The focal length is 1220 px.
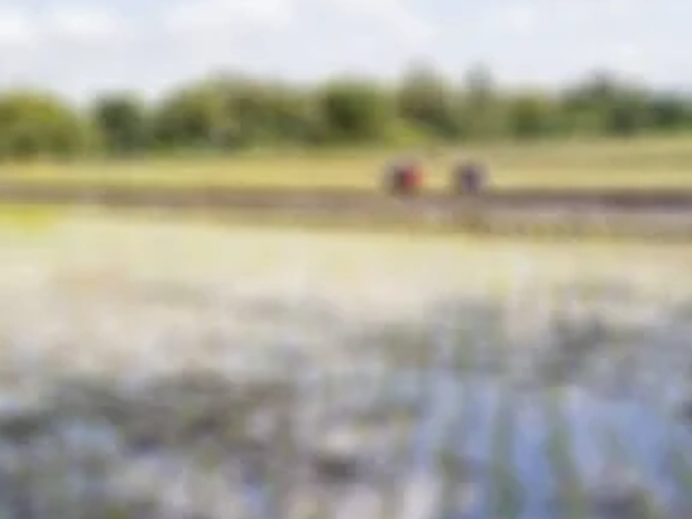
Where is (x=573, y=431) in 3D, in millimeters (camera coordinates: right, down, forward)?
(1250, 948, 6721)

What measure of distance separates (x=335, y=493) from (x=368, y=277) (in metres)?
8.03

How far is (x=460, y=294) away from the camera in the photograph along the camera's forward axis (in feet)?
39.8

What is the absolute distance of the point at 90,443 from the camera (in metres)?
6.67

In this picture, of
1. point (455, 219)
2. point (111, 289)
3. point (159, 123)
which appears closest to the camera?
point (111, 289)

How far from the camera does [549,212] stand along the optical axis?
20.1m

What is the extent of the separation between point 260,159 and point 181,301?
116 feet

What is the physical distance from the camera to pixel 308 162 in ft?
143

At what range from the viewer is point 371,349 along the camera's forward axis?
9.32 m

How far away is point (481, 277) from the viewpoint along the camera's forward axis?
13.4 meters

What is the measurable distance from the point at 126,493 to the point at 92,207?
21354mm

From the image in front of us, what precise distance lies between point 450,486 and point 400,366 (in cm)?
299

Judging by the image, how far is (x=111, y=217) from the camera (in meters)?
23.7

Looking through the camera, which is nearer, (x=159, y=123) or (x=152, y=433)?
(x=152, y=433)

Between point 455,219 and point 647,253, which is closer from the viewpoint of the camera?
point 647,253

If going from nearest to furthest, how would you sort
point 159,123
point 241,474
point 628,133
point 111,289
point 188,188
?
point 241,474 < point 111,289 < point 188,188 < point 628,133 < point 159,123

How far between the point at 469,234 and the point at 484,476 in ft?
40.3

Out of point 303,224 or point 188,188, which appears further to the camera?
point 188,188

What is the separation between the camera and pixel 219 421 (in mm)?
7039

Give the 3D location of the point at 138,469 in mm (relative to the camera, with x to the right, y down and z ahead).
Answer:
(-1051, 1062, 6107)

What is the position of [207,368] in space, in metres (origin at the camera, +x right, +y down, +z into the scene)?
(-0.98, 0.78, 8.65)

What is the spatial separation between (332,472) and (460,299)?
19.6 feet

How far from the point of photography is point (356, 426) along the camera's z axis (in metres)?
6.90
